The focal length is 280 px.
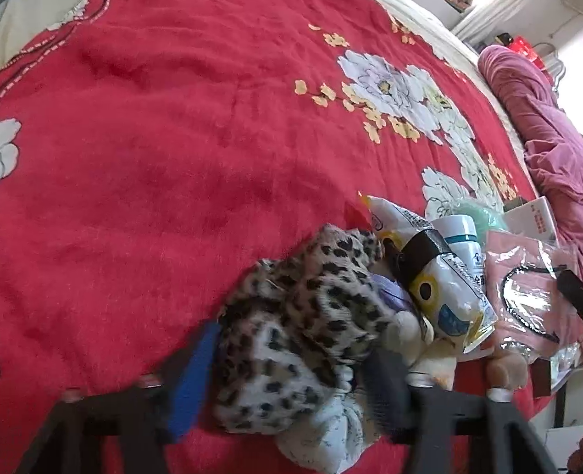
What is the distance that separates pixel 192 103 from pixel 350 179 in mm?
119

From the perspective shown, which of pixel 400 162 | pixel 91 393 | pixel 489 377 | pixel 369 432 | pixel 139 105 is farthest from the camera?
pixel 400 162

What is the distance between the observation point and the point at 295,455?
0.094 m

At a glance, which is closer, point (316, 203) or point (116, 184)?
point (116, 184)

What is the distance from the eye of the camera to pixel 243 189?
15.0 centimetres

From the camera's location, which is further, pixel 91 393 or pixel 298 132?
pixel 298 132

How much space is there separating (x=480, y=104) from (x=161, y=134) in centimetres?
70.1

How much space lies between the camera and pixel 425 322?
0.123 meters

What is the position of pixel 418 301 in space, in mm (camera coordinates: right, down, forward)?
(64, 32, 131)

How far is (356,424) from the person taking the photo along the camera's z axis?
11.0 centimetres

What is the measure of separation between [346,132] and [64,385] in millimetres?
245

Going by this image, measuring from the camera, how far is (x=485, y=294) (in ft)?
0.551

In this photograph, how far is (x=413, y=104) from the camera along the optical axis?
1.063 feet

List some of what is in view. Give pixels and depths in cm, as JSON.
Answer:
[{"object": "white bottle", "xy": [464, 239], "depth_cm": 18.1}, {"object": "snack packet", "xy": [435, 285], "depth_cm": 12.3}, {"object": "leopard-print scarf", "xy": [311, 326], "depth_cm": 9.6}, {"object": "red floral blanket", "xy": [156, 143], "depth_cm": 13.9}, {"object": "cream plush toy", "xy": [420, 340], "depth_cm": 11.8}]

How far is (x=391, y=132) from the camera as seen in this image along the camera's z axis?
0.838ft

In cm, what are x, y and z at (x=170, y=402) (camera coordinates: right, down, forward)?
(-3.3, 4.5, 6.3)

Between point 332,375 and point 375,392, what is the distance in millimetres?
19

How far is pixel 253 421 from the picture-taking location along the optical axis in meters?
0.090
